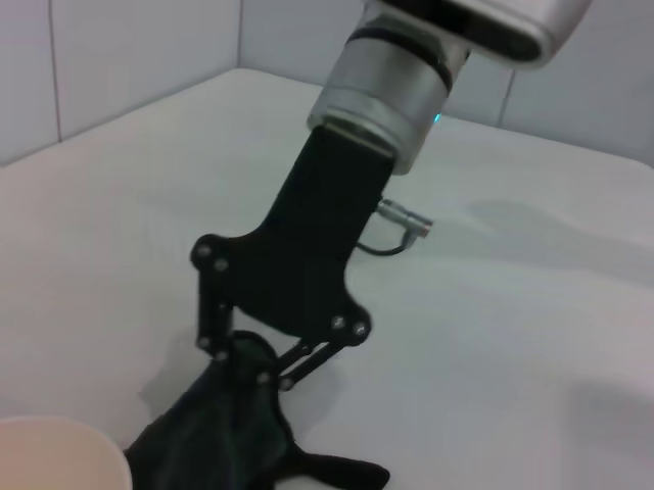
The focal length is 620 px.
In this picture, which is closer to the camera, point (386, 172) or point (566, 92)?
point (386, 172)

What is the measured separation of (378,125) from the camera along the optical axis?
0.255m

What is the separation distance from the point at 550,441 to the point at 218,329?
211 millimetres

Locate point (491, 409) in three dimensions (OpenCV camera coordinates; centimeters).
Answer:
(10.4, 9.9, 38.2)

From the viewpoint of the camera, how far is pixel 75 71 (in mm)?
609

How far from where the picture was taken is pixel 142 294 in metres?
0.429

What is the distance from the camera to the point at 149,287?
437 mm

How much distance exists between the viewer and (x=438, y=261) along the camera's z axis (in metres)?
0.525

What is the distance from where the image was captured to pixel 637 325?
19.15 inches

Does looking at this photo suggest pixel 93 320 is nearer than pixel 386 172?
No

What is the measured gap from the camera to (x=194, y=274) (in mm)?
458

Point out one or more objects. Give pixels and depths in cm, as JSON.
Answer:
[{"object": "rag", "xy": [220, 434], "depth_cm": 28.7}, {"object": "linkage", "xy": [281, 307], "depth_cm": 26.5}]

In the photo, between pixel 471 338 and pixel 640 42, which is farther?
pixel 640 42

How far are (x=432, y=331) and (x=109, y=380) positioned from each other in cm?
21.7

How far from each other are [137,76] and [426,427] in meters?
0.528

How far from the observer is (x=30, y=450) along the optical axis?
225mm

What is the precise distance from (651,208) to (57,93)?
62.8 centimetres

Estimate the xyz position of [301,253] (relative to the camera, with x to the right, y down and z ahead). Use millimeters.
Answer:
(-8, 2, 261)
